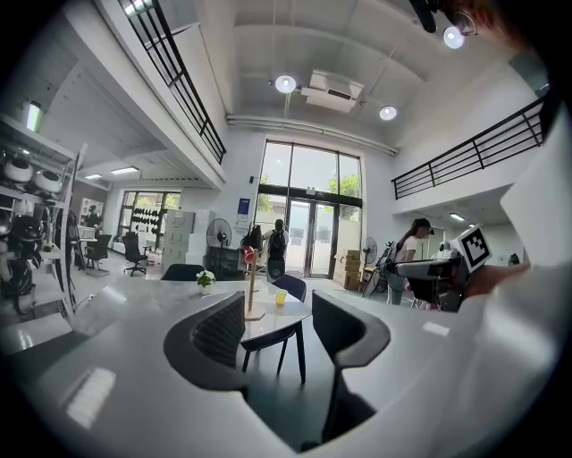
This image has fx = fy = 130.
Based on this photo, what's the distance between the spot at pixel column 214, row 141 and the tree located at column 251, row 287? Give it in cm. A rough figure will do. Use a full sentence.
The spot at pixel column 214, row 141 and the tree located at column 251, row 287 sit about 388 centimeters from each other.
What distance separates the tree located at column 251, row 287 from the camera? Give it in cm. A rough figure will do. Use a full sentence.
Looking through the camera, the tree located at column 251, row 287 is about 63 centimeters away.
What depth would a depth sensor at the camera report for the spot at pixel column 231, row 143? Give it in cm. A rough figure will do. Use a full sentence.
Along the camera's viewing axis, the spot at pixel column 231, row 143 is 381 centimeters out.
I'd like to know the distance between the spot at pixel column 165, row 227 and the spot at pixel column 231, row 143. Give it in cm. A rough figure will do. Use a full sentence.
The straight-line distance between the spot at pixel column 165, row 227 and the spot at pixel column 231, row 143 is 320 centimeters.
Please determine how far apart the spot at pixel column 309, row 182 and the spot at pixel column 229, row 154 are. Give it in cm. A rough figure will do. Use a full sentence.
The straight-line distance between the spot at pixel column 309, row 182 and the spot at pixel column 229, row 154 is 270 centimeters.
